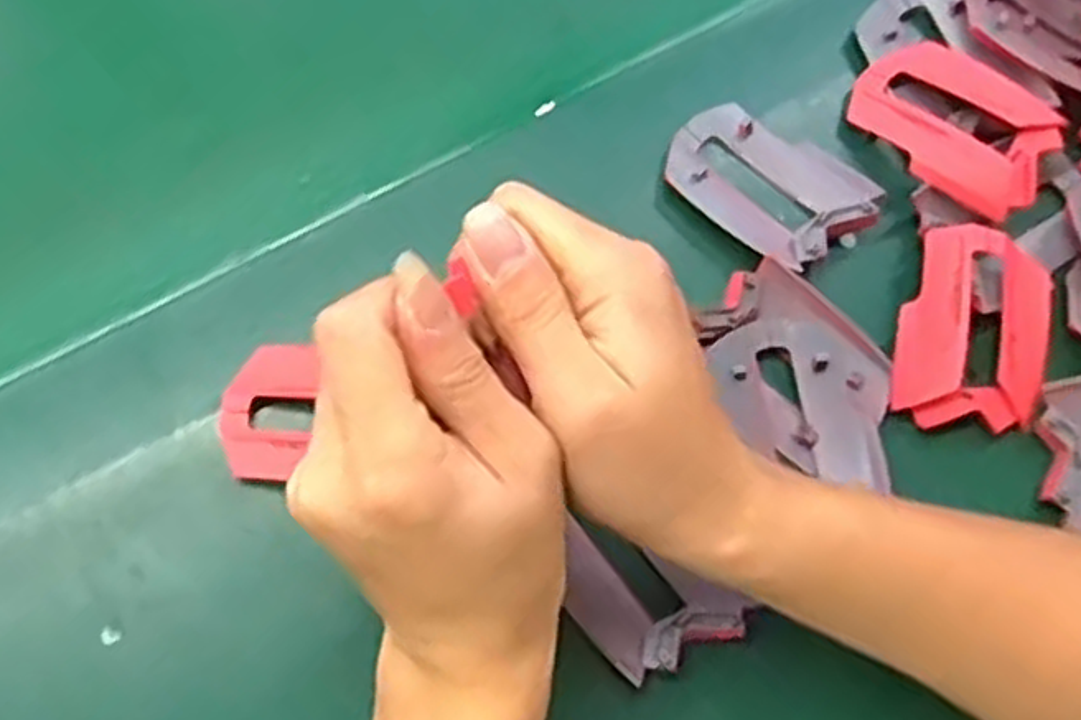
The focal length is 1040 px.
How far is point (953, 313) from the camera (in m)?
0.398
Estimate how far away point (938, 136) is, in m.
0.419
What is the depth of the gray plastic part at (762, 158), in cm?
43.3
